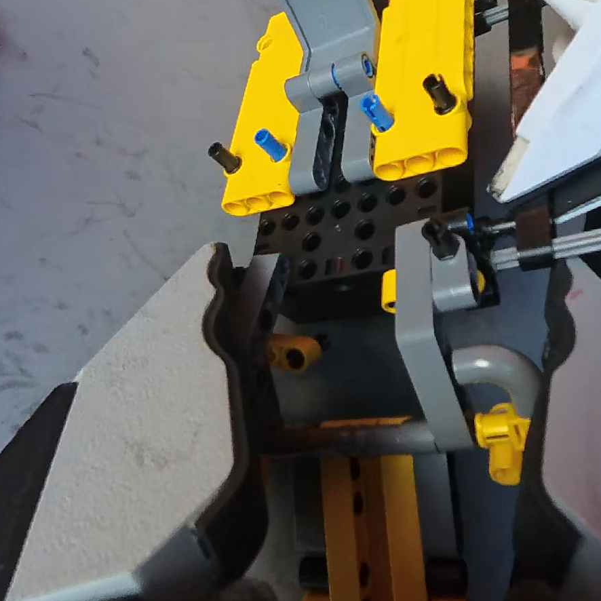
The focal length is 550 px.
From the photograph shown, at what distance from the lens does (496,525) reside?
6.85 inches

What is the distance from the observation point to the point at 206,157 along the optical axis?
17.6 cm

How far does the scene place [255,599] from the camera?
2.40 inches

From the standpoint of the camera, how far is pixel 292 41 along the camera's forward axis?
0.164 meters

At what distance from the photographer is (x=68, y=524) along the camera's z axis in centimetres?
7.3
